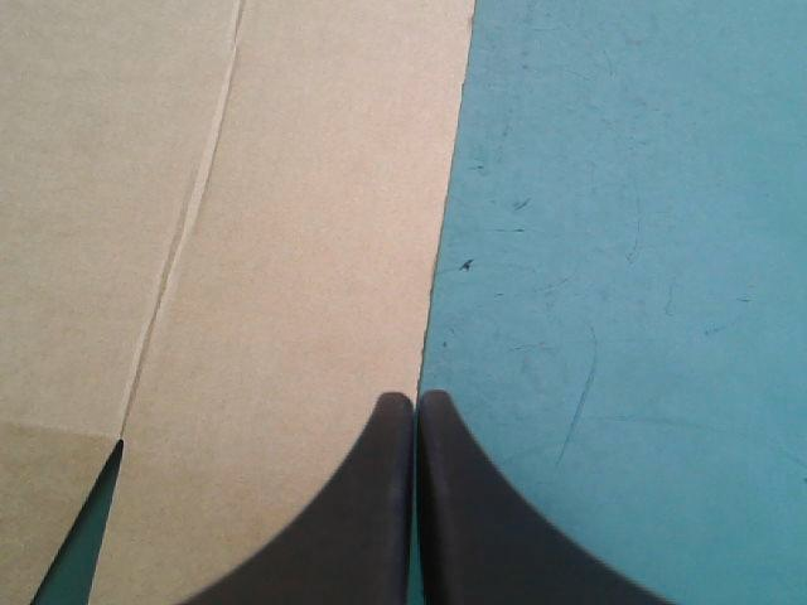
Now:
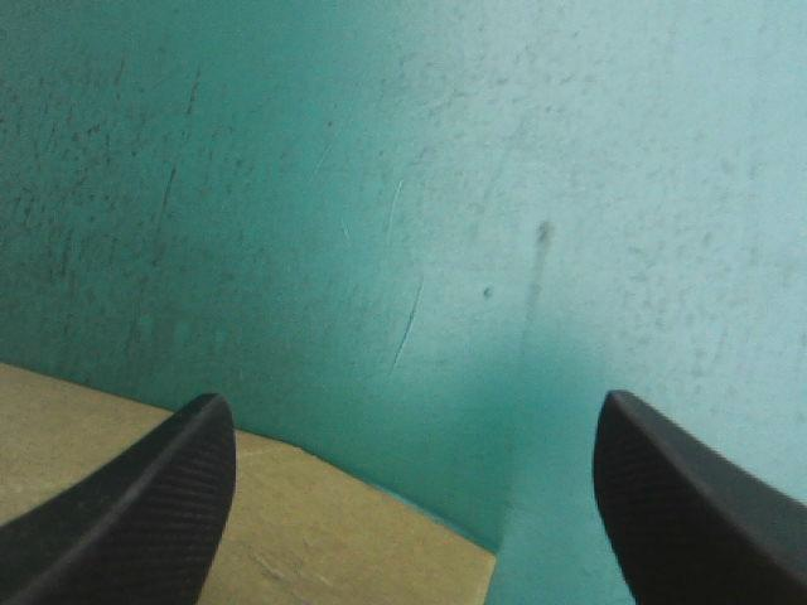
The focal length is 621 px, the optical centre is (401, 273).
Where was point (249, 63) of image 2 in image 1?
out of view
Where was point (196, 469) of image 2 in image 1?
on the gripper
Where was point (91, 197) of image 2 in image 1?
out of view
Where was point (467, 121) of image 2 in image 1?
out of view
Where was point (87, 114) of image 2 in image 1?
out of view
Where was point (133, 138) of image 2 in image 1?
out of view
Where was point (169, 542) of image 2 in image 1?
on the gripper
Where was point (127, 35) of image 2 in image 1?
out of view
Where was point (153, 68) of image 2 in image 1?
out of view
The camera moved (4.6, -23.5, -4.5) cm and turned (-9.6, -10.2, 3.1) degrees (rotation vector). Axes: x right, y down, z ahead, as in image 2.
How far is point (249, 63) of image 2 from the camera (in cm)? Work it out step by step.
Match in image 1: out of view, so can't triangulate
Estimated depth ≈ 33.1 cm
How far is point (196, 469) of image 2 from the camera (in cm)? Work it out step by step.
Match in image 1: it moves with the camera, so can't triangulate
Estimated depth ≈ 10.3 cm
